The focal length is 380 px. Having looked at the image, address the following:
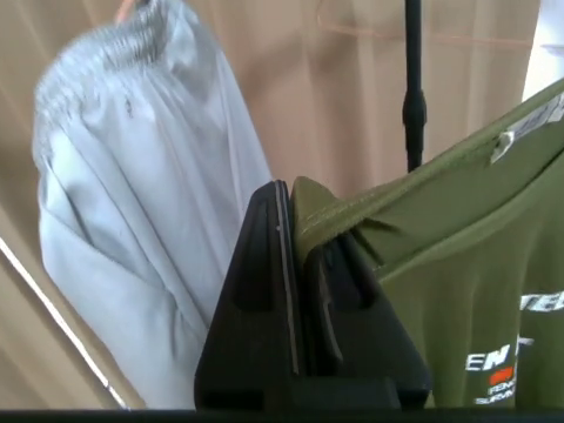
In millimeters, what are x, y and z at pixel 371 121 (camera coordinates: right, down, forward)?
(208, -210, 912)

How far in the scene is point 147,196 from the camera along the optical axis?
0.31 meters

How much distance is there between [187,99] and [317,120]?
1.621 ft

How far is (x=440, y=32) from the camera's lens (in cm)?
85.0

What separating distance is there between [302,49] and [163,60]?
0.46 metres

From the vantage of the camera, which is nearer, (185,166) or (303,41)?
(185,166)

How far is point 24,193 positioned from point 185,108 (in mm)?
371

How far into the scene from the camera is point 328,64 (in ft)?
2.62

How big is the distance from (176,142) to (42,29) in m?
0.35

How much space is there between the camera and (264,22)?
70.1cm

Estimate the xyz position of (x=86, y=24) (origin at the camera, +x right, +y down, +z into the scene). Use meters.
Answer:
(-0.289, -0.277, 0.549)

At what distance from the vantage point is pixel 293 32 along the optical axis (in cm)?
73.3

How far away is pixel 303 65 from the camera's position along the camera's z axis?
77.6 centimetres

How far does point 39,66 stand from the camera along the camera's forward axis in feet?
1.78

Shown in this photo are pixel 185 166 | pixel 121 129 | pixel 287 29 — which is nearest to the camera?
pixel 121 129

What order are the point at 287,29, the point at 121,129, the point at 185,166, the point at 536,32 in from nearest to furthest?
1. the point at 121,129
2. the point at 185,166
3. the point at 287,29
4. the point at 536,32

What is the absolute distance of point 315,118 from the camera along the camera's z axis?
33.44 inches

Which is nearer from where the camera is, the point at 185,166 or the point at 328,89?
the point at 185,166

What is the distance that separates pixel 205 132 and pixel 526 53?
0.93 m

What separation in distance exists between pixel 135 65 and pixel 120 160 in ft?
0.28

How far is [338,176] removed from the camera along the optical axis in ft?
3.13

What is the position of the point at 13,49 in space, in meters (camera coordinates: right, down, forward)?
(-0.381, -0.230, 0.520)
